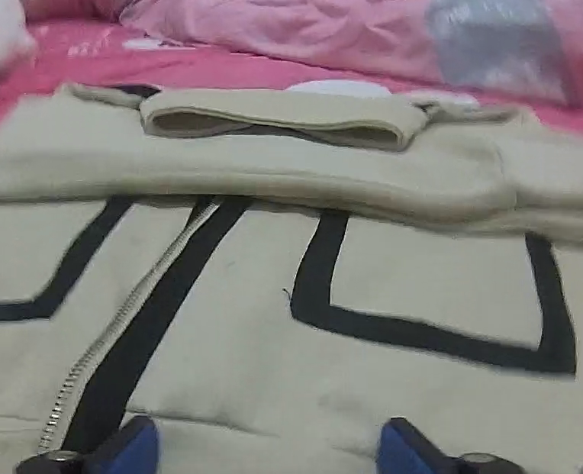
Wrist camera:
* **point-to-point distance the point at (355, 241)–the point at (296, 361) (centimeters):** 9.3
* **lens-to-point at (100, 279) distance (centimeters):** 23.2
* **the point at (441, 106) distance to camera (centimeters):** 43.5
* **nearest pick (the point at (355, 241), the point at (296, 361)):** point at (296, 361)
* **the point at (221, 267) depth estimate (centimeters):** 23.8
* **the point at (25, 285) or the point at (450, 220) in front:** point at (25, 285)
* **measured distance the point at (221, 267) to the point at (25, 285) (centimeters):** 8.6
